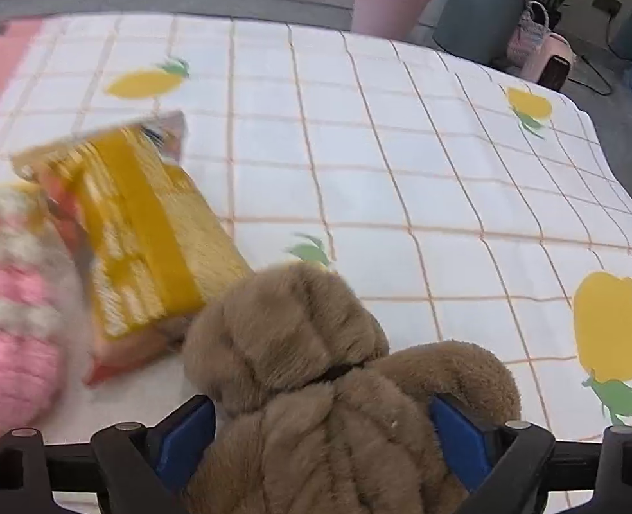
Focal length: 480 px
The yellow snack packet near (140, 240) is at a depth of 16.7 centimetres.
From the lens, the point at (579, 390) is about 21.6 centimetres away.
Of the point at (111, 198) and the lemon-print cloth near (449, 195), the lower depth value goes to the point at (111, 198).
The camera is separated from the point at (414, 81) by 36.1 centimetres.
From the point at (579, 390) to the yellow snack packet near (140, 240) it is 21.9 centimetres.
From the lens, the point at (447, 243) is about 25.6 centimetres away.
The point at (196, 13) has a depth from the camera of 121.7 centimetres.
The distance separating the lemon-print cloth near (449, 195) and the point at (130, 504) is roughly 25.5 centimetres.
